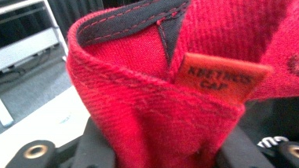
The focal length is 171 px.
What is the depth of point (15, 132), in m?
0.431
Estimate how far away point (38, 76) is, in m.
1.715
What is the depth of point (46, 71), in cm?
177.3
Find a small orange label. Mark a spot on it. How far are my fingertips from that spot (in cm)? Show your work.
Where the fingertips would meet: pixel (148, 97), depth ≈ 11.4 cm
Small orange label: pixel (219, 75), depth ≈ 5.0 cm
Forward = object depth − fingertip depth = 5.0 − 11.4 = -6.4 cm
Right of the fingertips ≈ 1.5 cm
Down from the fingertips ≈ -1.0 cm
Straight-line distance = √(forward² + right² + down²) = √((-6.4)² + 1.5² + (-1.0)²) = 6.6 cm
